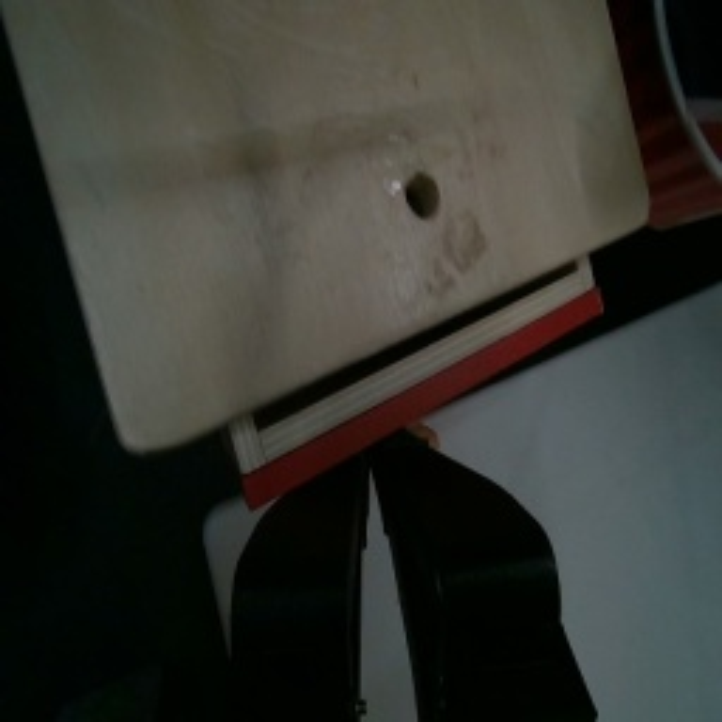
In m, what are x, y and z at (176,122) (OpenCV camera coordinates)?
(-0.036, -0.035, 0.084)

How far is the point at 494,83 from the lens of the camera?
107 millimetres

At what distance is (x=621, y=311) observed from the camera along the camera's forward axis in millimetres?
268

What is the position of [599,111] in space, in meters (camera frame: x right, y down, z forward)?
(0.064, -0.051, 0.118)

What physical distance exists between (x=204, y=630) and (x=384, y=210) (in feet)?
0.492

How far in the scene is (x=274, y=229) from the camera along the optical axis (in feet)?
0.292

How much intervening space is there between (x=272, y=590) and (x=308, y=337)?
1.47 inches

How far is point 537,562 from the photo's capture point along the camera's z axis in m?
0.071

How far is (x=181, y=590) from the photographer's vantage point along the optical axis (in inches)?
6.91

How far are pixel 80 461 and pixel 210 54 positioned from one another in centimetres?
13.2

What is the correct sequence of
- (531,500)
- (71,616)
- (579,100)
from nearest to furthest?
(579,100) < (71,616) < (531,500)

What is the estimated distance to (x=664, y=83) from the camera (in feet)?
0.446

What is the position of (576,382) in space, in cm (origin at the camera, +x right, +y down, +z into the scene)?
(12.3, 0.8, 25.3)

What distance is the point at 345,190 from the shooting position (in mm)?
94

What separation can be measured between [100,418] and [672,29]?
0.718 ft

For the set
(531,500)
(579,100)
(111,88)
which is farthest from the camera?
(531,500)

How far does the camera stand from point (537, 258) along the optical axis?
4.27 inches

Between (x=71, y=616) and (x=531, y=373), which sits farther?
(x=531, y=373)

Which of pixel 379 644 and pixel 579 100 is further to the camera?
pixel 379 644

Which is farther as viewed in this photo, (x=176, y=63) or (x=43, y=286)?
(x=43, y=286)

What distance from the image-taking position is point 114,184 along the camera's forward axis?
0.264 feet

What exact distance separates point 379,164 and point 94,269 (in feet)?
0.191

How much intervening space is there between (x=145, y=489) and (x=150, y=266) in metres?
0.114
